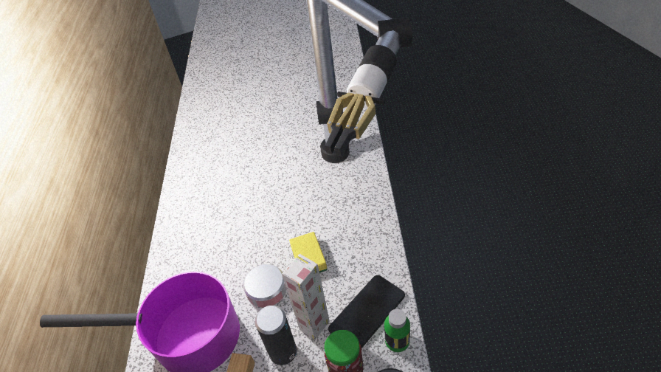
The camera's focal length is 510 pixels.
the spot at pixel 121,317 / the jar at 343,352 distance (inches) ... 16.2
3D distance between the sponge at 308,249 and the can at 264,286 (inches) ... 4.8
distance from the spot at pixel 23,134 to the spot at pixel 69,184 (inches) ... 7.4
